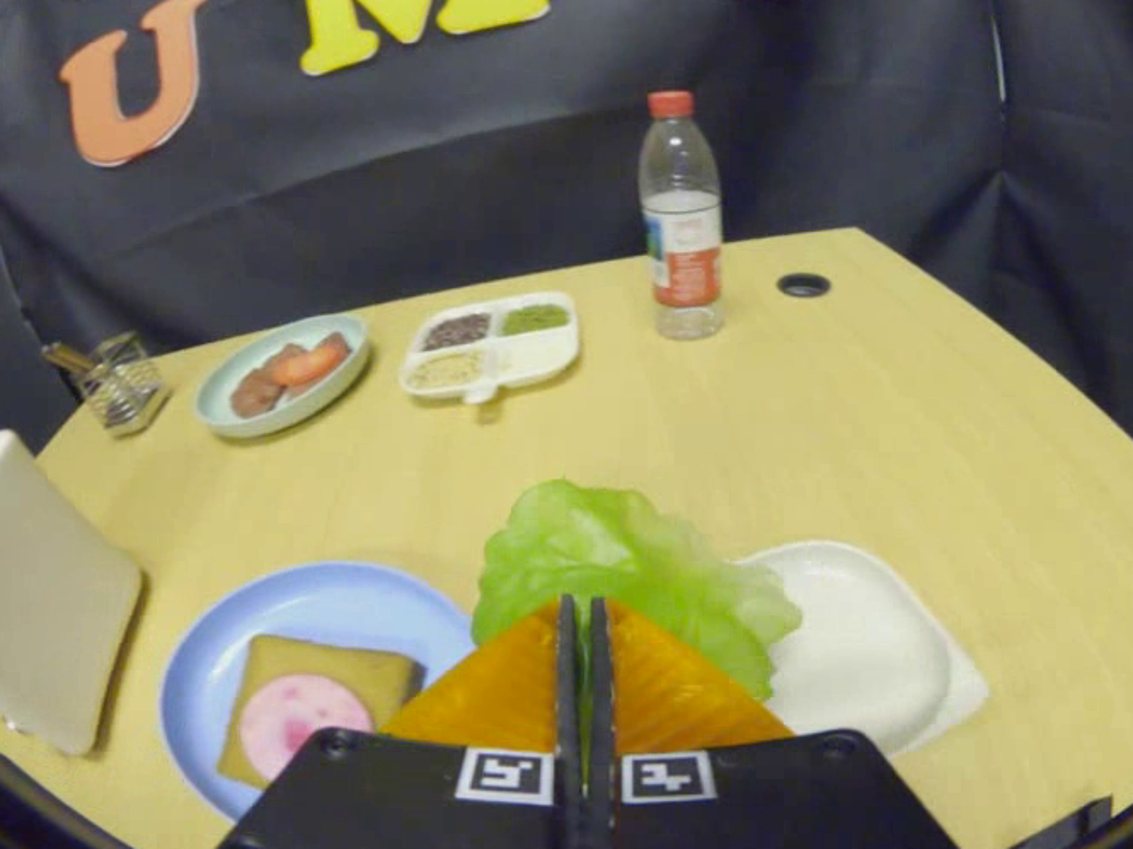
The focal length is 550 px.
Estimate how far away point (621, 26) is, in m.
0.607
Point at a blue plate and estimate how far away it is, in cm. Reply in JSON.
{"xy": [362, 606], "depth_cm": 24.8}
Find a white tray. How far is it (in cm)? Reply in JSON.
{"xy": [520, 358], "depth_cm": 46.7}
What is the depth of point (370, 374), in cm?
51.4
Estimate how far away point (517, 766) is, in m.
0.060
